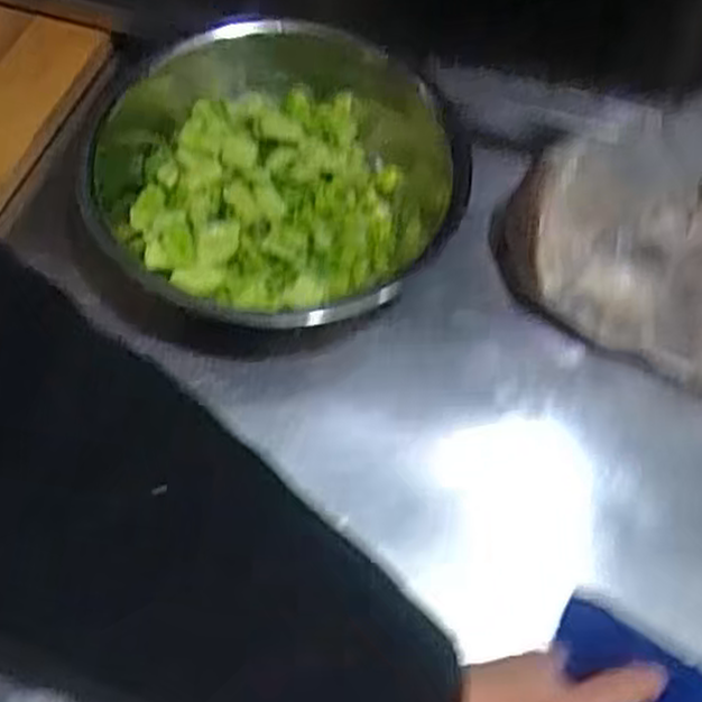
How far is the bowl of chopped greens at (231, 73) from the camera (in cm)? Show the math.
Edges: (76, 180), (470, 178)
Real size ~ 28.5 cm
Size in the image = sqrt((470 - 76)**2 + (180 - 178)**2) = 394 px
Focal length ~ 890 px
Depth = focal length * real size / size in the image = 890 * 28.5 / 394 = 64.4 cm
